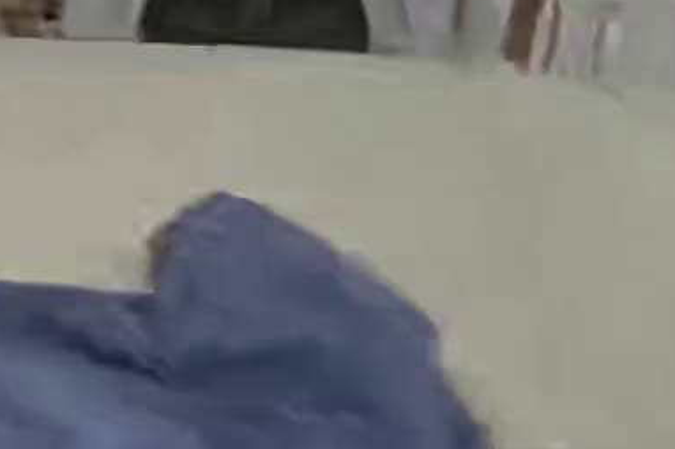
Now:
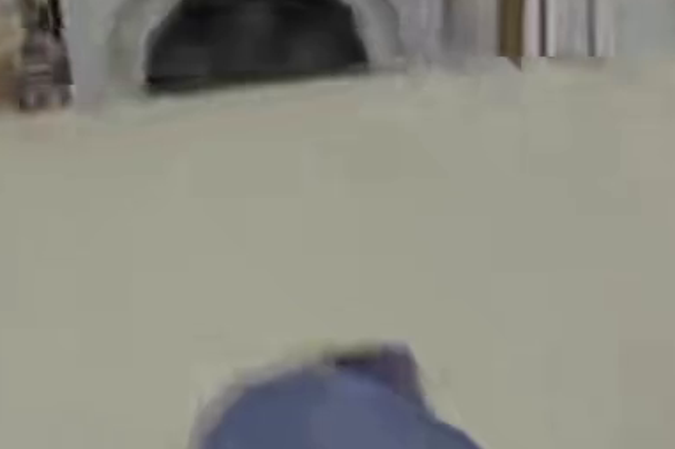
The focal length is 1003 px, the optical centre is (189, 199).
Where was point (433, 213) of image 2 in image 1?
[416, 199]
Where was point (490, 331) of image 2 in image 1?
[459, 331]
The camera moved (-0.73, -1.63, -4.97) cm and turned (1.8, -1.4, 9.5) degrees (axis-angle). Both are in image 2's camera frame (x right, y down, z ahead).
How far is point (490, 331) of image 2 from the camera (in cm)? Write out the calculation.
Same point in image 1: (459, 331)
Lens distortion: too large to triangulate
Depth ≈ 56.3 cm
